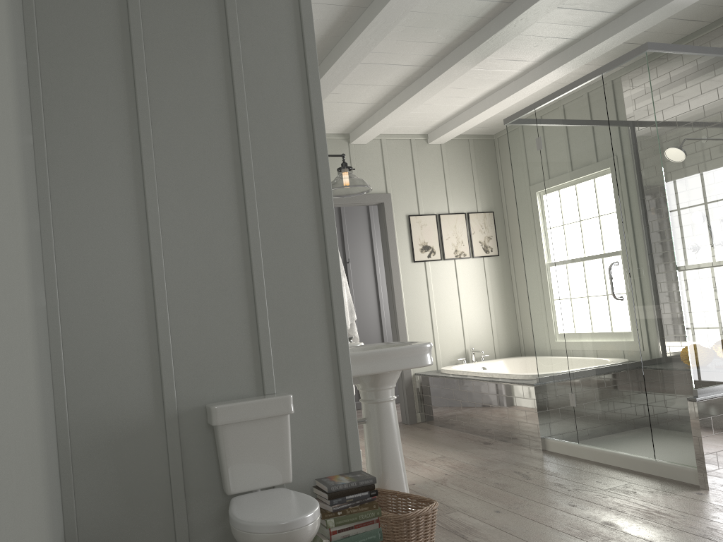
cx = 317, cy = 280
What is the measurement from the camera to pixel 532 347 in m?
6.20

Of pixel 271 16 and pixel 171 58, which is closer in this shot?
pixel 171 58

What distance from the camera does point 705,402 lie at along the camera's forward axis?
126 inches

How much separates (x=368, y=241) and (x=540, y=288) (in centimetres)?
324

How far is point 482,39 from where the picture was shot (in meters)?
3.93

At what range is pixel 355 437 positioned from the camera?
105 inches

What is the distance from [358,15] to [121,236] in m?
2.06

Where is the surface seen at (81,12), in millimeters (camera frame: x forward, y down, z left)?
(2440, -1050, 923)

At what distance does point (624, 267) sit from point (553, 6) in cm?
154

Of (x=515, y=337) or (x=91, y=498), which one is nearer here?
(x=91, y=498)

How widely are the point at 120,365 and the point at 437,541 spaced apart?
164cm

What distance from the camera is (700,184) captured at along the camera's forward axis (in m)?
3.41

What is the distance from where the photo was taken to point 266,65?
2.69m

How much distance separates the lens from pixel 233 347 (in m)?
2.52

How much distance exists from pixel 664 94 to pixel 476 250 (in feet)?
9.82

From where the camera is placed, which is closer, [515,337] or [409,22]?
[409,22]

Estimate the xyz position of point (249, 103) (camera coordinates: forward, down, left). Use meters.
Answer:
(2.65, -0.75, 0.29)

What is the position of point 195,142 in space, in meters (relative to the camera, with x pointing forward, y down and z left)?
(2.55, -0.57, 0.50)

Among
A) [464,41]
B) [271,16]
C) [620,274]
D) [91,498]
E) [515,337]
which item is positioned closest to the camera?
[91,498]

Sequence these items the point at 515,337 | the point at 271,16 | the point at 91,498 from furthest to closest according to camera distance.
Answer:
1. the point at 515,337
2. the point at 271,16
3. the point at 91,498

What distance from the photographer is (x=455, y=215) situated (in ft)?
20.4

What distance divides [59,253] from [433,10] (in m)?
2.55

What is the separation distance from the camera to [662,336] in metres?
3.41
